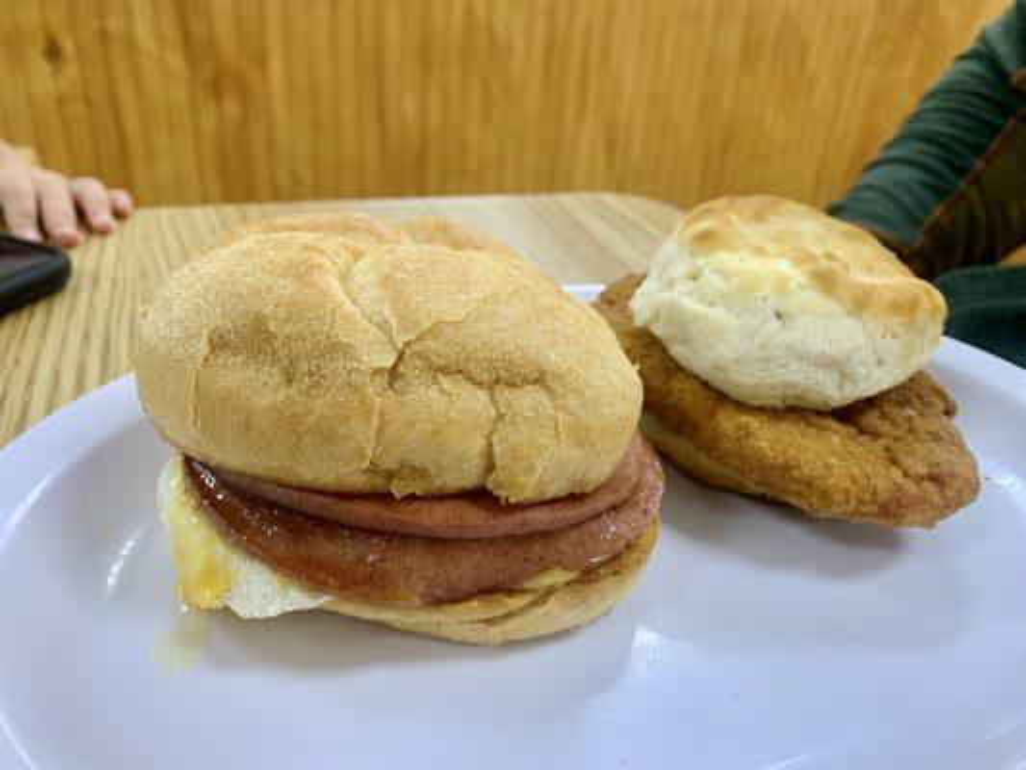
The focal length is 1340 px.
If you measured straight from the breakfast sandwich @ (395, 434) to the point at (172, 613) with a ruler, what would you get in inches? Reply in plain English.
Answer: The distance is about 3 inches.
Depth to the breakfast sandwich @ (395, 434), please. Use inches. Reply in plain English.
Answer: Around 10 inches.
I want to know how far the point at (172, 613) is from the camera. Use inches. Reply in plain English.
Answer: 11 inches from the camera.
Please determine how far apart the point at (1025, 613) and the point at (489, 520) are. Use inches. Reply in plain English.
Answer: That's roughly 5 inches.
Tell me how far into the scene the point at (489, 520) sits, measured from the camera. Use inches. Reply in plain English.
Answer: About 11 inches from the camera.
Would you say the point at (1025, 613) lies more than 30 inches from where the camera is? Write 1 for yes and 0 for no.
Answer: 0
